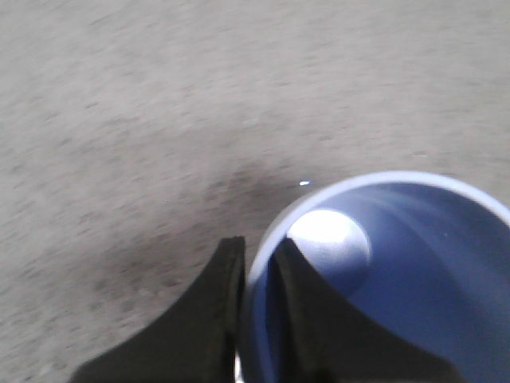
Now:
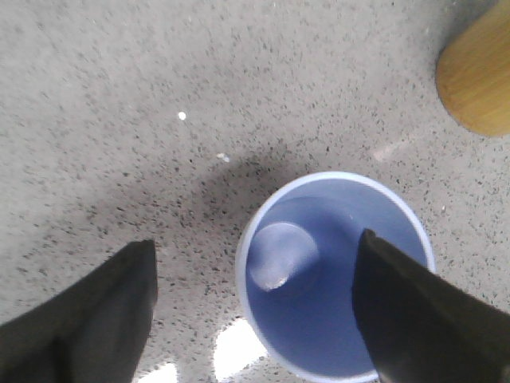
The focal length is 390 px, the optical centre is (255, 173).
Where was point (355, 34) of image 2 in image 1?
out of view
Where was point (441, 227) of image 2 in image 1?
out of view
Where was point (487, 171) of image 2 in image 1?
out of view
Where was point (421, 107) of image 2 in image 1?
out of view
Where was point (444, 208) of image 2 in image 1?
out of view
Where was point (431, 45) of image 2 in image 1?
out of view
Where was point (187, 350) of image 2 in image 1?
hidden
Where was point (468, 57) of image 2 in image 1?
out of view
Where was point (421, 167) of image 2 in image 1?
out of view
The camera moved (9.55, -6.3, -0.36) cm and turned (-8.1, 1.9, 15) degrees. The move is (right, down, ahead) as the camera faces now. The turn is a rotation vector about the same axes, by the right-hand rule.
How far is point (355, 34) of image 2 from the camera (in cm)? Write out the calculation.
In image 1: out of view, so can't triangulate
Estimated depth ≈ 28.5 cm
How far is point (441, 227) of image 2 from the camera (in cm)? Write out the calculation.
In image 1: out of view, so can't triangulate
Estimated depth ≈ 27.0 cm
